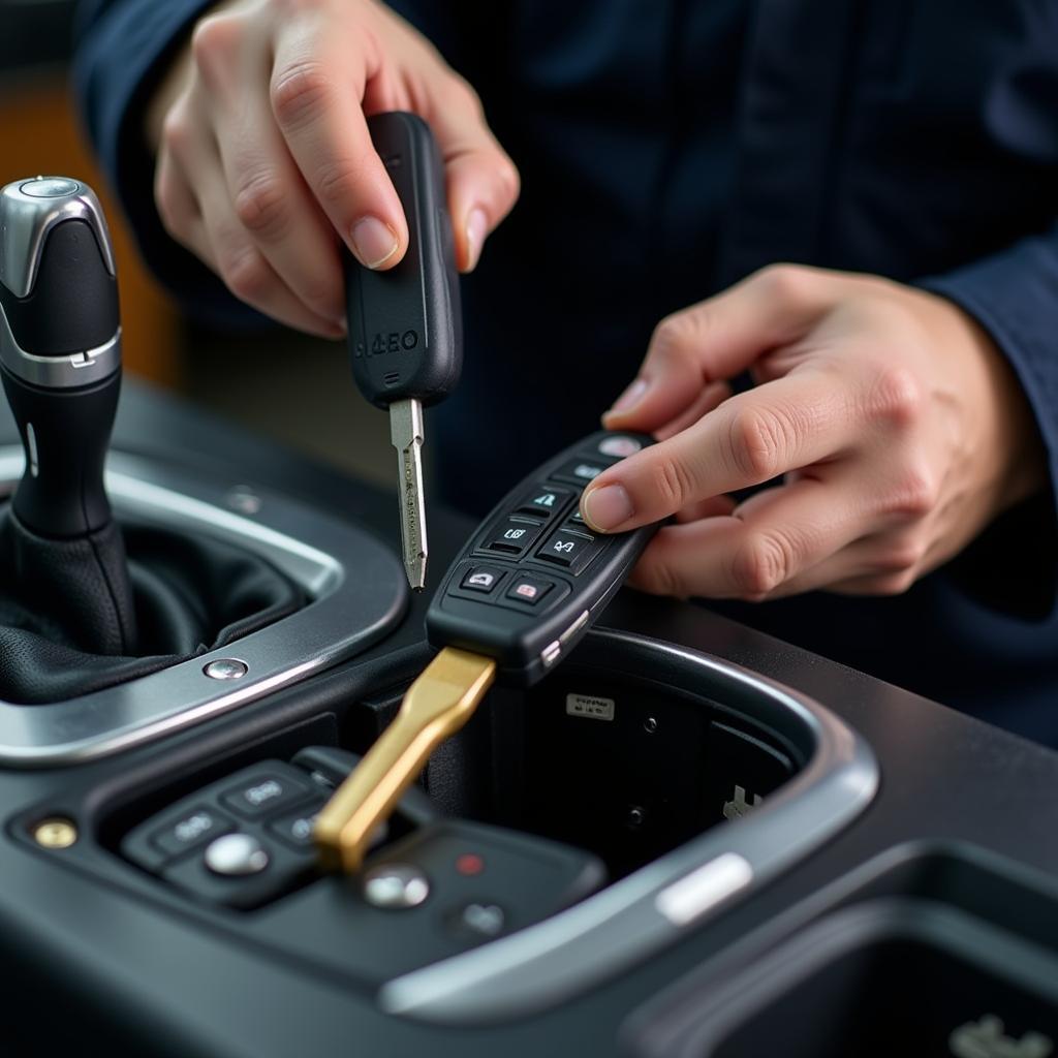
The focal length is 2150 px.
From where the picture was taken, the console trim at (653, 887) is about 45.5cm away.
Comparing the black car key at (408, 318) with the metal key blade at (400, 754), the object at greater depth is the black car key.
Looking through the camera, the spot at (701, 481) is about 56.8cm away.
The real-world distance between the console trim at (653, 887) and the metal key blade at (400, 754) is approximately 6.7cm.
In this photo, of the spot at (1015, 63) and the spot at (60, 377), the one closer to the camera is the spot at (60, 377).
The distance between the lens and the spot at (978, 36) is 70.5cm.
